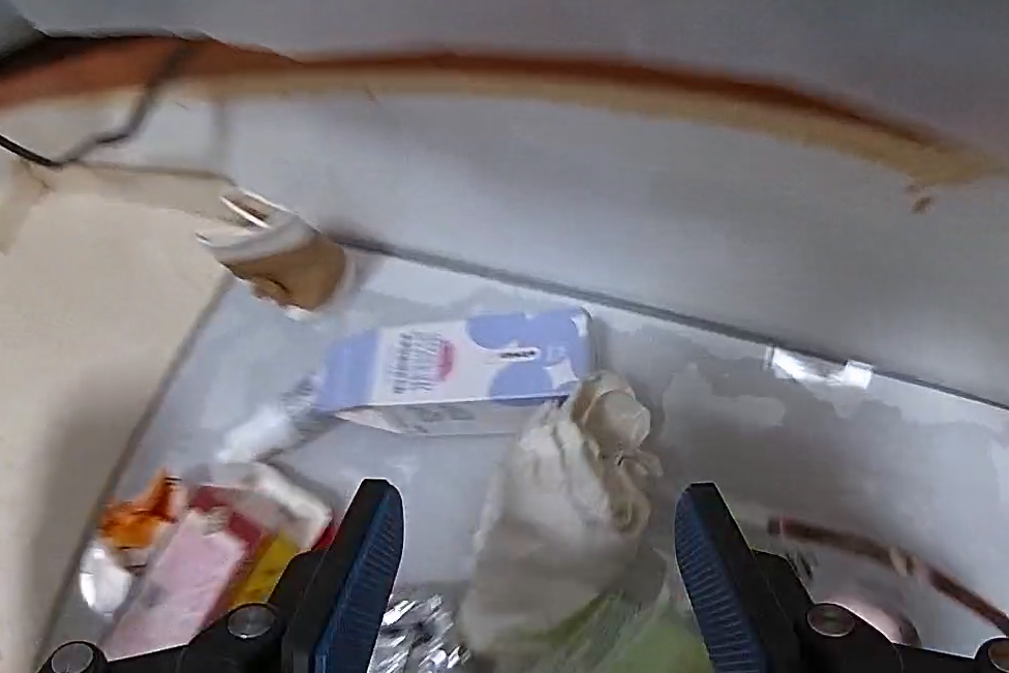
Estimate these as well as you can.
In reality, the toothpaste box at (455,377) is 4 cm wide.
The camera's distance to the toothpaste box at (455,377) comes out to 23 cm.
